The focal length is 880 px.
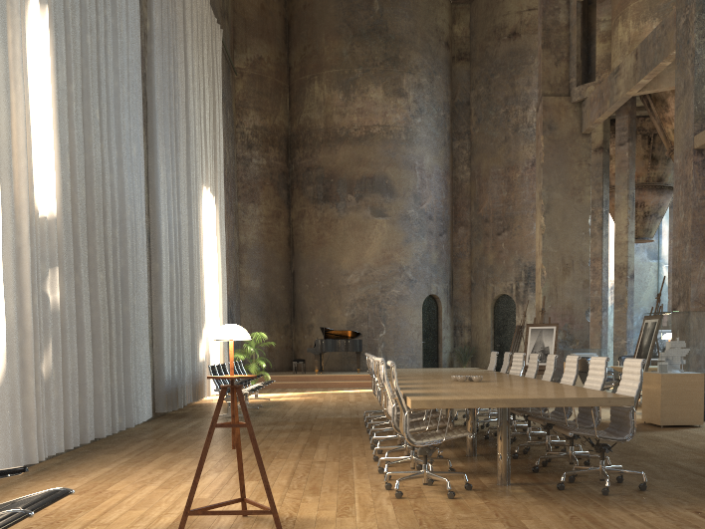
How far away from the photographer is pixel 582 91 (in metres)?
19.3

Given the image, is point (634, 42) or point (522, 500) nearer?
point (522, 500)

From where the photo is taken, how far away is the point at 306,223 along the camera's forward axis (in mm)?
26831

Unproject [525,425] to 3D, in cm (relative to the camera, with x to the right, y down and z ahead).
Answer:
(206, 190, 1020)

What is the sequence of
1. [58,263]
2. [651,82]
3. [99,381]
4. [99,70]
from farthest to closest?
[651,82]
[99,70]
[99,381]
[58,263]

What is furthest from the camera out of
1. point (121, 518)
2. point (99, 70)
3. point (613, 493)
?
point (99, 70)

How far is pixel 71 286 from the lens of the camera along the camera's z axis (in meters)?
9.50

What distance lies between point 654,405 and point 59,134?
26.2ft

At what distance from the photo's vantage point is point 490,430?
1120cm

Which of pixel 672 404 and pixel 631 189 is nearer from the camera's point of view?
pixel 672 404

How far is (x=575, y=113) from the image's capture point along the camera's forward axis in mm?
19643

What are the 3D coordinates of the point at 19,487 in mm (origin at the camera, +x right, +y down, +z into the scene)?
(-2738, 1829, 7188)

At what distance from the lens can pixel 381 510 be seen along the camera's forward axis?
5872 mm

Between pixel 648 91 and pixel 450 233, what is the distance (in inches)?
456

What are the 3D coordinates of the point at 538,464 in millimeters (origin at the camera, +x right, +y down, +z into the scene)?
(1638, 1749, 7489)

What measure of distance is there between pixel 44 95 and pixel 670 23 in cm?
985

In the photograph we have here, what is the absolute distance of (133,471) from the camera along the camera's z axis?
8.00 metres

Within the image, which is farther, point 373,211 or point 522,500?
point 373,211

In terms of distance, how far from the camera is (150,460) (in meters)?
8.75

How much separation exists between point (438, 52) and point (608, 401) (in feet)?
73.6

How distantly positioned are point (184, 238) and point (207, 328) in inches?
105

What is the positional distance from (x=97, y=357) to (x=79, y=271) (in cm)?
109

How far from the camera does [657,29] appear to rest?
14981 mm
